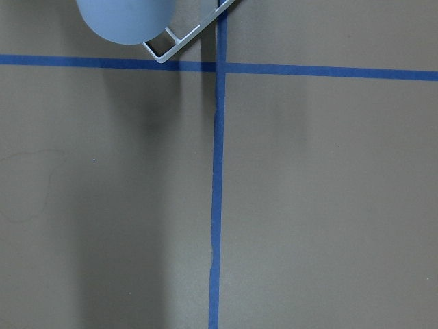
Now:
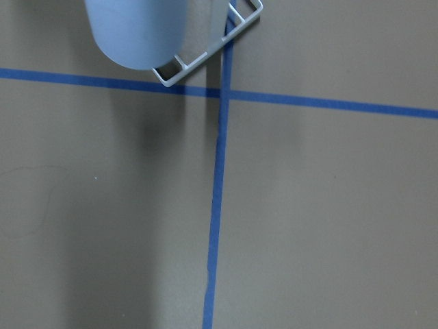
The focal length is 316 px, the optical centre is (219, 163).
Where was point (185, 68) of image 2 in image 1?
[178, 42]
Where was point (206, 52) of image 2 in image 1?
[199, 25]
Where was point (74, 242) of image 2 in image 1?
[78, 224]
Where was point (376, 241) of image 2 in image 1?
[382, 211]
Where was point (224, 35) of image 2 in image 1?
[218, 6]
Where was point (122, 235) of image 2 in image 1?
[125, 215]
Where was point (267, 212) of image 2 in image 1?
[270, 187]
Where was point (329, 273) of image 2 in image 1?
[335, 245]
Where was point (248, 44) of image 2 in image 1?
[242, 13]
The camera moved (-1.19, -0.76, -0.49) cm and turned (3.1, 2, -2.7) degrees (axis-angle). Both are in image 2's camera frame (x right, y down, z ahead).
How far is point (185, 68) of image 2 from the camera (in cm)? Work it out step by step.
In image 1: (178, 42)
Lens distortion: small
Without the rotation = (178, 42) rotated by (-3.1, -2, 2.7) degrees = (173, 59)
Disparity in x = 173 - 185 = -12 px
Pixels from centre = 173 - 219 = -46 px
Depth = (focal length * move right - pixels from centre * move ahead) / disparity = (316 * (-1.19) - (-46) * (-0.49)) / (-12) = (-376.04 - 22.54) / (-12) = -398.58 / (-12) = 33.2 cm
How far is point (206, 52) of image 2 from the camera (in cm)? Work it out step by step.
In image 1: (199, 25)
Lens distortion: small
Without the rotation = (199, 25) rotated by (-3.1, -2, 2.7) degrees = (194, 44)
Disparity in x = 194 - 206 = -12 px
Pixels from centre = 194 - 219 = -25 px
Depth = (focal length * move right - pixels from centre * move ahead) / disparity = (316 * (-1.19) - (-25) * (-0.49)) / (-12) = (-376.04 - 12.25) / (-12) = -388.29 / (-12) = 32.4 cm
